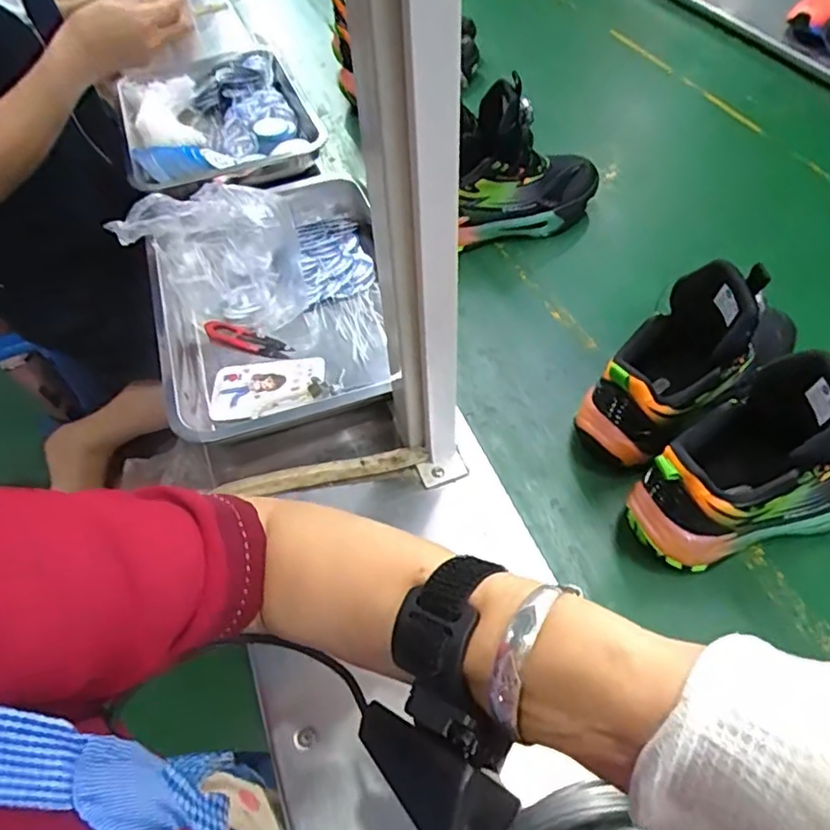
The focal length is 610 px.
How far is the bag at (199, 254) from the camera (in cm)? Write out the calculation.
Edge pixels: (106, 229), (296, 229)
Real size ~ 20.2 cm
Size in pixels = 296 - 106 = 190 px
Distance = focal length * real size / size in pixels = 610 * 20.2 / 190 = 64.9 cm
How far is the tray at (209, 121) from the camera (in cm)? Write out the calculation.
Edge pixels: (128, 160), (322, 127)
Real size ~ 29.2 cm
Size in pixels = sqrt((322 - 128)**2 + (160 - 127)**2) = 197 px
Distance = focal length * real size / size in pixels = 610 * 29.2 / 197 = 90.4 cm
